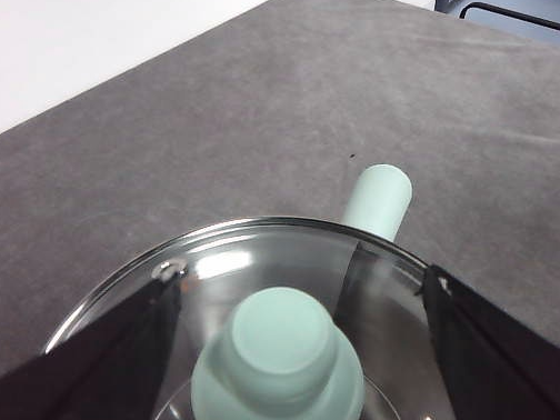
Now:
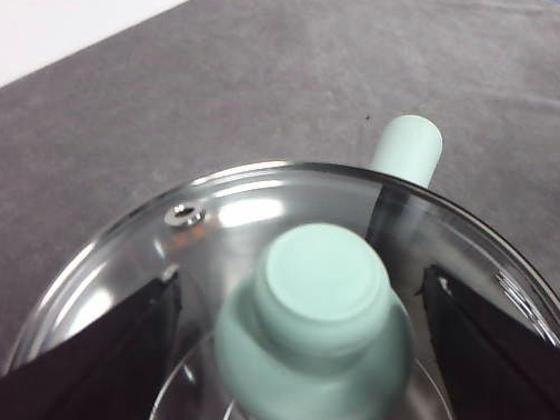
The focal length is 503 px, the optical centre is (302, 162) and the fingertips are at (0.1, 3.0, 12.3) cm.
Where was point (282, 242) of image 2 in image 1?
[246, 305]
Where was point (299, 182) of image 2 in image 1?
[274, 236]
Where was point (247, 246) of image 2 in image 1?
[228, 294]
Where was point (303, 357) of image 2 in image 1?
[263, 403]
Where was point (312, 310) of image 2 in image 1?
[268, 365]
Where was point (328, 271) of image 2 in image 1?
[284, 331]
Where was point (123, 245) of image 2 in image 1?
[118, 294]
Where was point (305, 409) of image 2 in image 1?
out of view
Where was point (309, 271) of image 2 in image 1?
[268, 331]
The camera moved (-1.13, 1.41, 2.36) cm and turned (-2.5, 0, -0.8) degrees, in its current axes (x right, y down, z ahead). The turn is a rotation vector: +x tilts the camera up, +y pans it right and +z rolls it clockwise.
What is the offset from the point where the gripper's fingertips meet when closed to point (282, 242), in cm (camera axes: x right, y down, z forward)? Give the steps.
Match in image 1: (246, 305)
Lens distortion: small
Corrected for the turn = (246, 305) rotated by (2.5, 0, 0.8) degrees = (245, 281)
Shift in y = 281 - 242 = 39 px
Pixels from centre = 281 - 162 = 119 px
Depth = (focal length · move down - pixels from centre · move ahead) / shift = (503 · 1.41 - 119 · 2.36) / 39 = (709.23 - 280.84) / 39 = 428.39 / 39 = 11.0 cm
Right of the camera = (x - centre x) · depth / focal length = (282 - 302) · 11.0 / 503 = -0.4 cm
Down from the camera = (y - centre y) · depth / focal length = (242 - 162) · 11.0 / 503 = 1.7 cm
From the fingertips = (right, down, depth) - fingertips = (-0.4, 1.7, 11.0) - (0.1, 3.0, 12.3) = (-0.5, -1.3, -1.3) cm
Between the fingers? maybe
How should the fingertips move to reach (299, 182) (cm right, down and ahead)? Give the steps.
Match in image 1: (274, 236)
Lens distortion: small
Corrected for the turn = (274, 236) rotated by (2.5, 0, 0.8) degrees = (273, 213)
Shift in y = 213 - 182 = 31 px
Pixels from centre = 213 - 162 = 51 px
Depth = (focal length · move down - pixels from centre · move ahead) / shift = (503 · 1.41 - 51 · 2.36) / 31 = (709.23 - 120.36) / 31 = 588.87 / 31 = 19.0 cm
Right of the camera = (x - centre x) · depth / focal length = (299 - 302) · 19.0 / 503 = -0.1 cm
Down from the camera = (y - centre y) · depth / focal length = (182 - 162) · 19.0 / 503 = 0.8 cm
From the fingertips = (right, down, depth) - fingertips = (-0.1, 0.8, 19.0) - (0.1, 3.0, 12.3) = (-0.2, -2.2, 6.7) cm
Between the fingers? no
